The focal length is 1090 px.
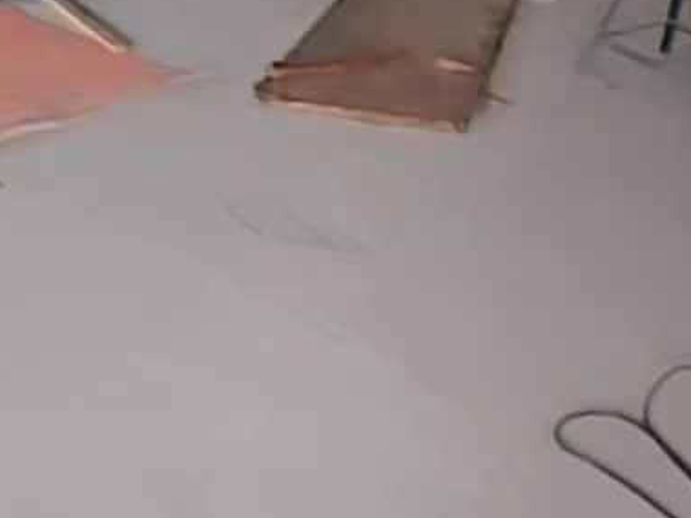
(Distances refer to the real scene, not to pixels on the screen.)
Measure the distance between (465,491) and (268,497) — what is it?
0.423m

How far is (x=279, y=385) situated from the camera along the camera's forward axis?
105.60 inches

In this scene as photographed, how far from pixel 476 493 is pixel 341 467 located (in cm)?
31.6

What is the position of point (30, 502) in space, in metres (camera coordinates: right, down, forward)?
(-0.649, 0.517, 2.391)

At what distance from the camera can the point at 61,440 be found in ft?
8.299

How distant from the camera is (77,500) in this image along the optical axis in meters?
2.406

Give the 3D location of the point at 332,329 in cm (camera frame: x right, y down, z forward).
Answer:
(-2.8, 18.3, 279.4)

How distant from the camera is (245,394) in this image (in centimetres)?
267.6

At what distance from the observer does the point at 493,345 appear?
273.2 cm

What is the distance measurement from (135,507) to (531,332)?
1049 mm

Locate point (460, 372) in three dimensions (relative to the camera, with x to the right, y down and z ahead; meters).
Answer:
(0.281, 0.283, 2.655)

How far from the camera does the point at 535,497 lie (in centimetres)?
226.1

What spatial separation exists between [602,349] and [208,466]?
99.8 cm

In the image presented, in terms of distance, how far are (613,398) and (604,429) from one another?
15.8 cm

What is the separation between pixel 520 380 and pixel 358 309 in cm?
47.8

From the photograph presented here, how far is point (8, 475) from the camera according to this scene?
2.442 meters

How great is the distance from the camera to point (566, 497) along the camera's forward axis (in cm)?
223.8

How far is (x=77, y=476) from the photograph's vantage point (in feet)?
8.075
